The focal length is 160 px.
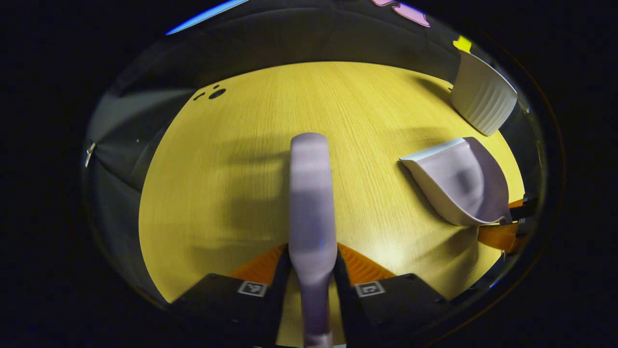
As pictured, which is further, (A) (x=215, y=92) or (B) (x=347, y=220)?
(A) (x=215, y=92)

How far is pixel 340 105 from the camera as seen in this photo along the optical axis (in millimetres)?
251

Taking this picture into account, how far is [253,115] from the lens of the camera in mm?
258

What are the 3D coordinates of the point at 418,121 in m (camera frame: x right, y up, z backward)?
(0.218, 0.124, -0.230)

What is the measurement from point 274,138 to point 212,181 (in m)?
0.126

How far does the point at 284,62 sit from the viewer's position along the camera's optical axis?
347 millimetres

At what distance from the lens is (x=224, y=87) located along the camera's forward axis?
33.8 cm

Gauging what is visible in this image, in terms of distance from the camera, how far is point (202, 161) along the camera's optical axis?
0.228 meters

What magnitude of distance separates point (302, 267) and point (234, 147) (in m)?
0.221

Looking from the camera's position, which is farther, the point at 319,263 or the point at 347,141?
the point at 347,141

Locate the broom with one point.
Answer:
(311, 194)

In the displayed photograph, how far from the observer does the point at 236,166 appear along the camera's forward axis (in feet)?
0.703

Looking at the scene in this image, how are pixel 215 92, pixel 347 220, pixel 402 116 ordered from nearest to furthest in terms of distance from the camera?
1. pixel 347 220
2. pixel 402 116
3. pixel 215 92

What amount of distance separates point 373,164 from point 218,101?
39.1 cm

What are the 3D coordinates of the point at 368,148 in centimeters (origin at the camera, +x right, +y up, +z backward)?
(8.7, 4.7, -20.8)

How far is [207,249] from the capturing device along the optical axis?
0.553 ft

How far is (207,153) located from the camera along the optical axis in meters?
0.233

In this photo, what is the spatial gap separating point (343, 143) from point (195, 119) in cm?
36.1
